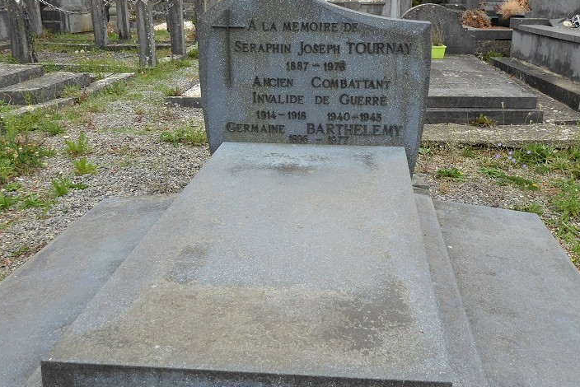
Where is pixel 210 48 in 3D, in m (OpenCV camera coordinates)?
(-0.41, -0.74, 2.96)

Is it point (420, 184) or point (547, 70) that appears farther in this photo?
point (547, 70)

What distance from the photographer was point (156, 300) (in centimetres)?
168

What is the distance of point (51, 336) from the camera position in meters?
1.95

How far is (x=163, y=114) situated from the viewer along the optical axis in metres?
6.23

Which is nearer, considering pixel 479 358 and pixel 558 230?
pixel 479 358

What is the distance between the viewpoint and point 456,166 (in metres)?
4.55

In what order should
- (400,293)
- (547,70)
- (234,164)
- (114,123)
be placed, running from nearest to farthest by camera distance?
1. (400,293)
2. (234,164)
3. (114,123)
4. (547,70)

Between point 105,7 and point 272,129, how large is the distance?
33.0ft

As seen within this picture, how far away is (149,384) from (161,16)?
13785 millimetres

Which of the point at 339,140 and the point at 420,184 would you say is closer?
the point at 339,140

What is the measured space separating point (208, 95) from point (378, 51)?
91 centimetres

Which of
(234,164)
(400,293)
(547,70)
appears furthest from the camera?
(547,70)

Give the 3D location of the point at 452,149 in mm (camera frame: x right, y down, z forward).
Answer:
(1405, -380, 4905)

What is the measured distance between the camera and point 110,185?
168 inches

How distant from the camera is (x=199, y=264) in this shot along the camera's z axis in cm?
186

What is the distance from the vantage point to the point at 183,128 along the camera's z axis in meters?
5.70

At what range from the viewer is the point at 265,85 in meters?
2.98

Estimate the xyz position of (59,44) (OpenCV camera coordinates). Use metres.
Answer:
(-4.12, -2.69, 10.52)

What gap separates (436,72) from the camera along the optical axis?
711 cm

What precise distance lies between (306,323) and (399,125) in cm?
161

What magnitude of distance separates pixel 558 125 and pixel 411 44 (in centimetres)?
336

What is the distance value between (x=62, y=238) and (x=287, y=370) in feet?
6.12
